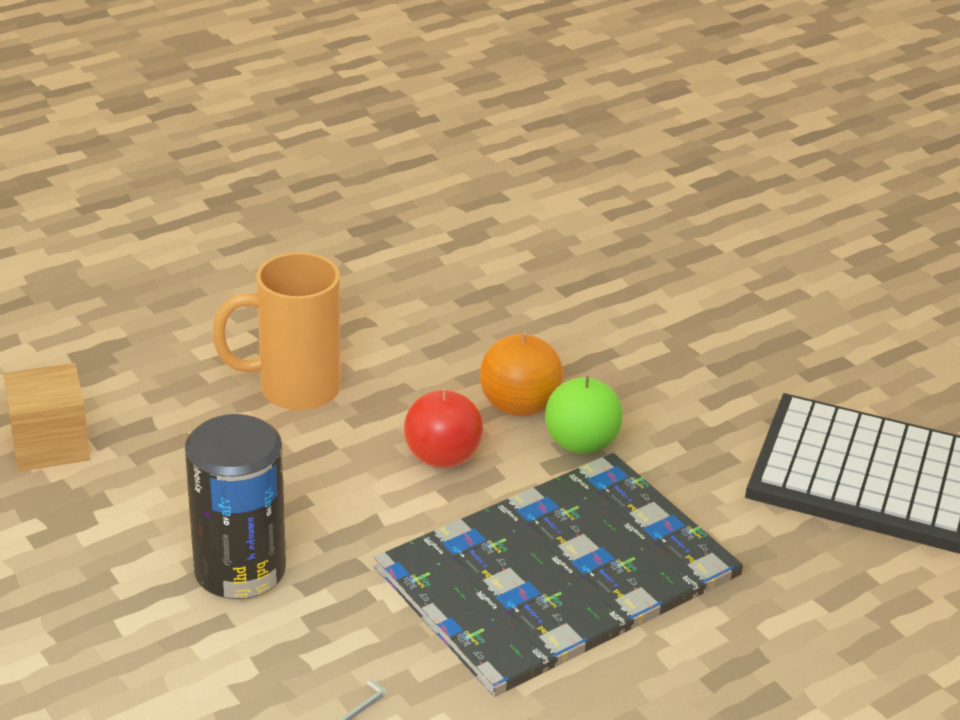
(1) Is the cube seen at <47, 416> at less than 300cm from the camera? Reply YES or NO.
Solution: YES
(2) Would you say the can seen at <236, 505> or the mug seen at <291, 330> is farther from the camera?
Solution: It would be the mug.
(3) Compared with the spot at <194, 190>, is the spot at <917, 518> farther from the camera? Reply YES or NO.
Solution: NO
